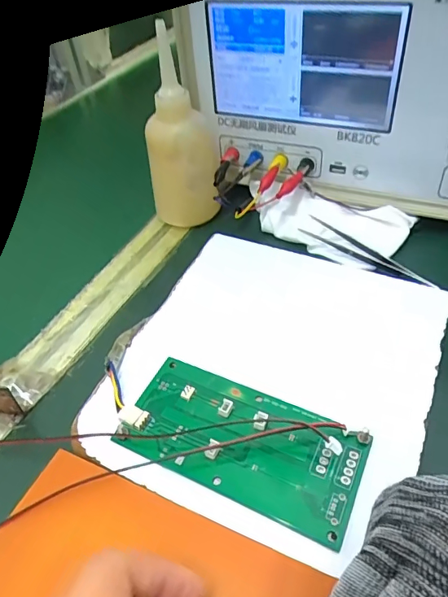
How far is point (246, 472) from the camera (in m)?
0.248
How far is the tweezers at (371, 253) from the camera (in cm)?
36.9
